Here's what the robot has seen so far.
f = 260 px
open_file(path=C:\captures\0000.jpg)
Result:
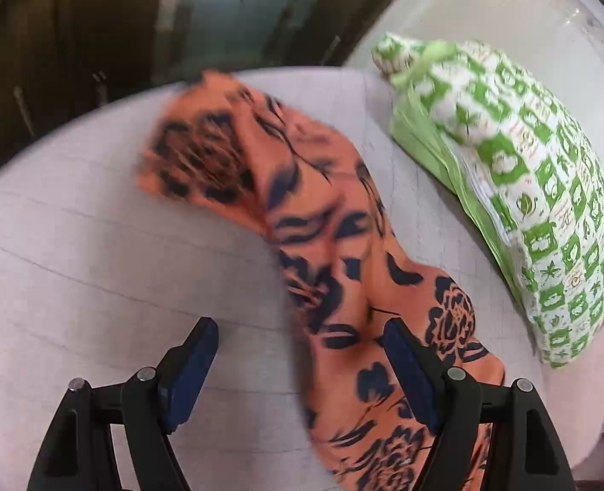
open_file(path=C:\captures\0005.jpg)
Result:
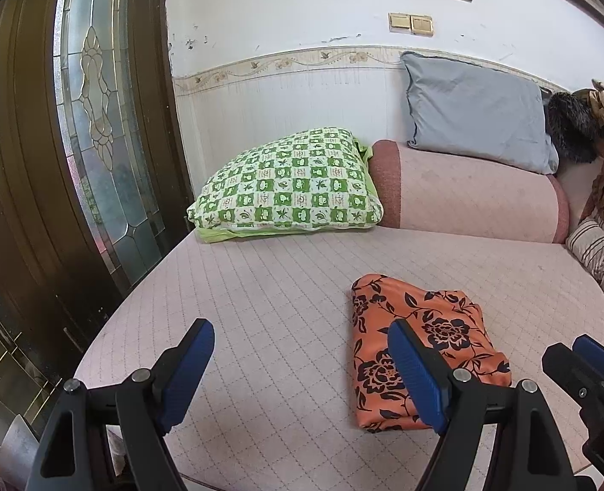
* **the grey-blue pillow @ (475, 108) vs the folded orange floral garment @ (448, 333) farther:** The grey-blue pillow.
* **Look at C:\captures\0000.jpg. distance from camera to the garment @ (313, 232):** 12 cm.
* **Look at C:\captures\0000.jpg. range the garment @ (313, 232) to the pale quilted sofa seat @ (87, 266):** 12 cm.
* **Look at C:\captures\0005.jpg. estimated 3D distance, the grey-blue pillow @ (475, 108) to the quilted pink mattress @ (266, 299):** 88 cm.
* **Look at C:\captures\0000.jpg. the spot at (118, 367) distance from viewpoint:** 9 cm.
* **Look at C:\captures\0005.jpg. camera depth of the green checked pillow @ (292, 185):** 66 cm.
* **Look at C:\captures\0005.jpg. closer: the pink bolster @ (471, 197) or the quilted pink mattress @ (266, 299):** The quilted pink mattress.
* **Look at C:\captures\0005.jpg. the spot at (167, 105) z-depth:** 93 cm.
